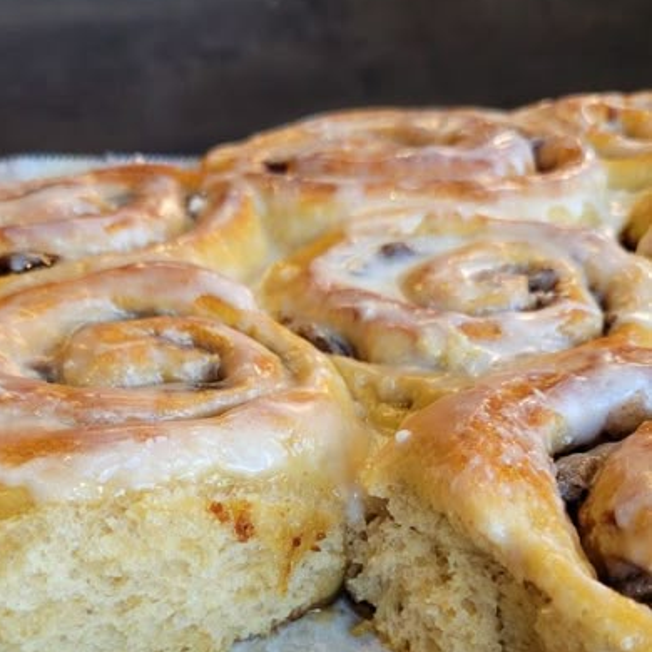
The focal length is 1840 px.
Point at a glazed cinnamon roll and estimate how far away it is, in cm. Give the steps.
Position in the image: (412, 166)
Opposite edges: (204, 166), (602, 169)
Size in pixels = sqrt((602 - 204)^2 + (169 - 166)^2) = 398 px
Actual size: about 10.0 cm
Depth = focal length * actual size / size in pixels = 1840 * 10.0 / 398 = 46.2 cm
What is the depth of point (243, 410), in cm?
37.4
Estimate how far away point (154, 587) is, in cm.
37.1
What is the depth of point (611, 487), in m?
0.353
